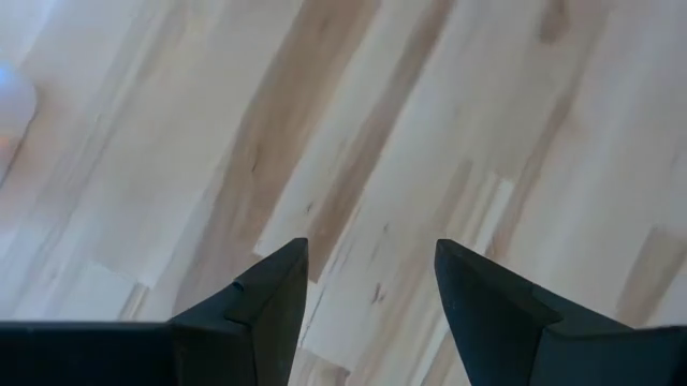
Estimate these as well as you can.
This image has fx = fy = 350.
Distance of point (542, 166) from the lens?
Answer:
0.226 m
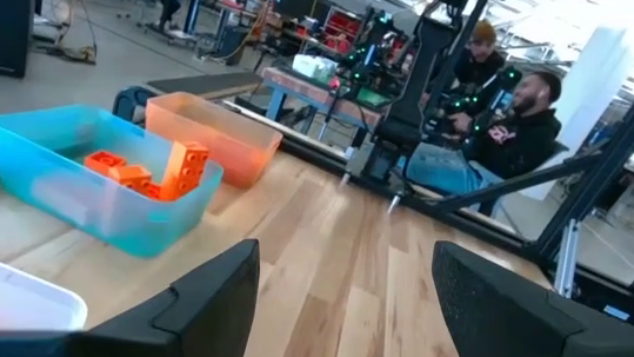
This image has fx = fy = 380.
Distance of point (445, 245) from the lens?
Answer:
0.100 m
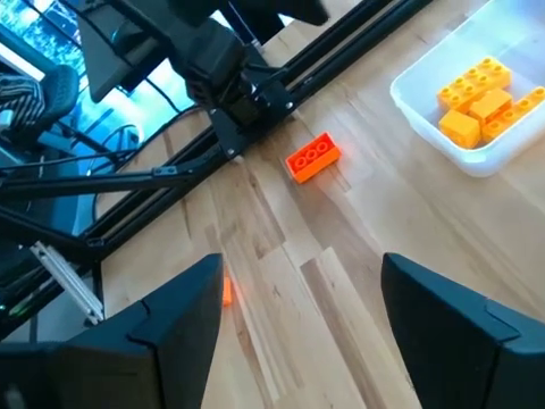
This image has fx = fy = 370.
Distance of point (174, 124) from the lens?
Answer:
0.694 m
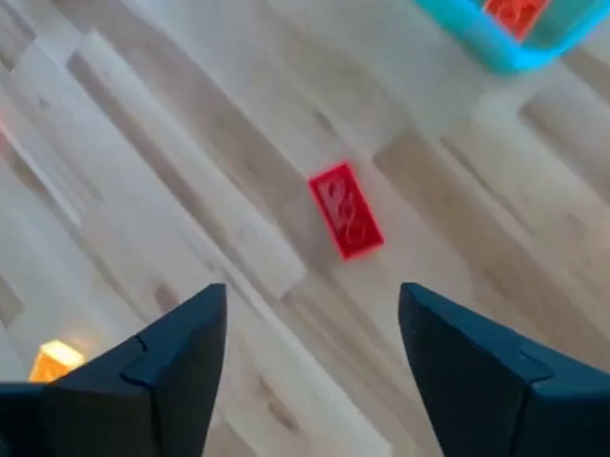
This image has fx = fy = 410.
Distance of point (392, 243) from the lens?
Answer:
0.307 m
